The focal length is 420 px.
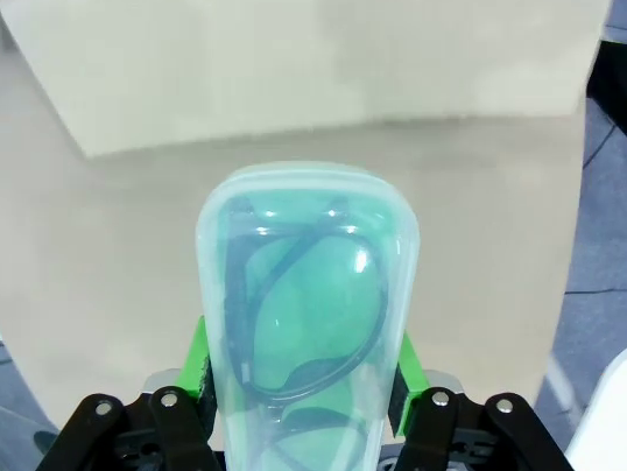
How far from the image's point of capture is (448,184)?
300 millimetres

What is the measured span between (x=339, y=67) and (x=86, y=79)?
14.8 cm

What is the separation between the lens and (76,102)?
8.85 inches

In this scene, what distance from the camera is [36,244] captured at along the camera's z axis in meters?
0.34

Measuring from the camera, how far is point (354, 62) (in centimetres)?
21.7

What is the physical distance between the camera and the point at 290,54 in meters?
0.21

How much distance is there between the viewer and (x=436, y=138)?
28.5 centimetres

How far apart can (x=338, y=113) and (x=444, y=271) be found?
16.0 centimetres

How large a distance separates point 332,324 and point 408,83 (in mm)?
168

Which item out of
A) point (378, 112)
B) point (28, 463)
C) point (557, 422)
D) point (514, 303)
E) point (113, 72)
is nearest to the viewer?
point (113, 72)

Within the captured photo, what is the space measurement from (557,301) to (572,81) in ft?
0.69

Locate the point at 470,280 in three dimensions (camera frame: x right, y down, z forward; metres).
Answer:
(0.131, 0.037, 0.334)

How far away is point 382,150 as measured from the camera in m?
0.29

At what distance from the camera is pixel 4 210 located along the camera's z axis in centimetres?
32.2

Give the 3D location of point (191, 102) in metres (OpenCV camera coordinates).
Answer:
(-0.072, -0.079, 0.235)

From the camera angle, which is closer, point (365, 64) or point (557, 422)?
point (365, 64)

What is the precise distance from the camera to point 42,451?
80.69 inches

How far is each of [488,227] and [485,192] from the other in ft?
0.10

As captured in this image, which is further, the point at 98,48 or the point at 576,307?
the point at 576,307

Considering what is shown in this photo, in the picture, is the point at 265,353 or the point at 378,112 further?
the point at 378,112

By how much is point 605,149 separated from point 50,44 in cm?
143.4

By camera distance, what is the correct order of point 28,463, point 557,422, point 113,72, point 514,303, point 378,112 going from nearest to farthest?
point 113,72 → point 378,112 → point 514,303 → point 557,422 → point 28,463

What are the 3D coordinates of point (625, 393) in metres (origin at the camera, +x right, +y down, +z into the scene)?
(0.403, 0.204, 0.410)
